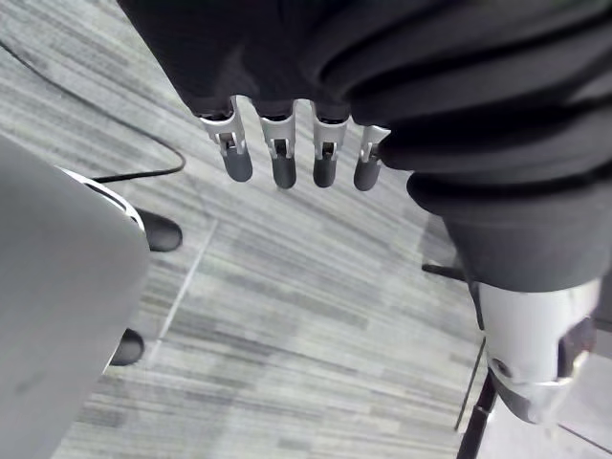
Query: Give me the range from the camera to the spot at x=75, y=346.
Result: It's 137 millimetres away.
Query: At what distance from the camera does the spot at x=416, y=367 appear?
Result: Roughly 841 millimetres from the viewpoint.
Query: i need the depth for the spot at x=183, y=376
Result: I'd estimate 590 millimetres.
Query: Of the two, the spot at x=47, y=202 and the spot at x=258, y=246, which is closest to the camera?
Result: The spot at x=47, y=202, by the look of it.
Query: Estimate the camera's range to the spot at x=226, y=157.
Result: I'd estimate 132 millimetres.
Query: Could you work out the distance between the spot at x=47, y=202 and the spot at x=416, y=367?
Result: I get 917 millimetres.
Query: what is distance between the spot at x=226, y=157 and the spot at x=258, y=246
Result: That's roughly 512 millimetres.
